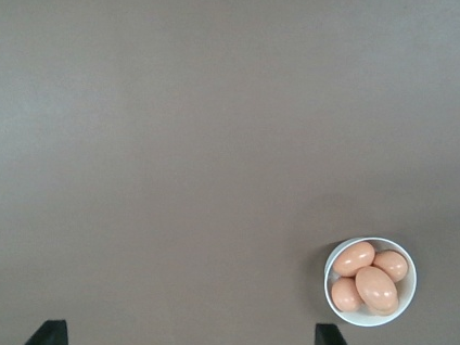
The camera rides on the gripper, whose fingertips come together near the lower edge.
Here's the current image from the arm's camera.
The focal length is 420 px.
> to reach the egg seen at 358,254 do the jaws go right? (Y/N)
Y
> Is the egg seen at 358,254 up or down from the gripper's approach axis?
For pointing at the egg seen at 358,254, the required vertical shift in the gripper's own frame is down.
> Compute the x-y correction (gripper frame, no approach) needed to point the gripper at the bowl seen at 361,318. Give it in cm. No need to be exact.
Move the gripper 19 cm to the right and 16 cm down.
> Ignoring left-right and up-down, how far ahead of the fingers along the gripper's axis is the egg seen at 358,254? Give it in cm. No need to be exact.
36 cm in the pointing direction.
